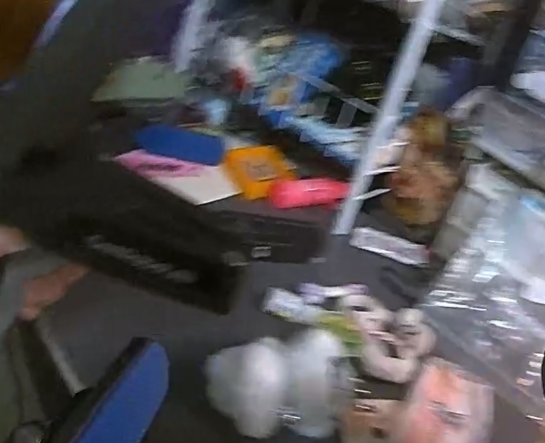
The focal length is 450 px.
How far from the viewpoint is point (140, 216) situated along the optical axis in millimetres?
139

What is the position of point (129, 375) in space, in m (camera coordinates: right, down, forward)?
(-0.036, 0.037, 0.099)

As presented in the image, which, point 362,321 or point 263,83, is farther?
point 263,83

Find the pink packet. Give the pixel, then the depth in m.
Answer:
(444, 416), 0.299 m

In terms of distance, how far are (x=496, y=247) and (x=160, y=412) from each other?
331 millimetres

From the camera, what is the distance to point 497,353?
1.157 feet

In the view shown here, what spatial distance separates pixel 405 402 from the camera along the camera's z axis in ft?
1.02

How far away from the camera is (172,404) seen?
10.80 inches

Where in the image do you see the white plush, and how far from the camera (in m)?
(270, 380), 0.252 m

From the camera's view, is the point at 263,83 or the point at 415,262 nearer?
the point at 415,262

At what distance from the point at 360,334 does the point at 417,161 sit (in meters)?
0.26

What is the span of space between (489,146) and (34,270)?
452 millimetres

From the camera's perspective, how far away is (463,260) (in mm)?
392

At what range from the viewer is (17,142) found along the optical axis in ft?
0.42

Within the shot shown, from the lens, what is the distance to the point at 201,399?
0.931ft

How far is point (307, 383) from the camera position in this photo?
254 millimetres

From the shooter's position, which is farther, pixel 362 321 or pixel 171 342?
pixel 362 321

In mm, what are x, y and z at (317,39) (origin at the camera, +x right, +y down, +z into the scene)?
(48, -220, 506)

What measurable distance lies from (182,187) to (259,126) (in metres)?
0.21
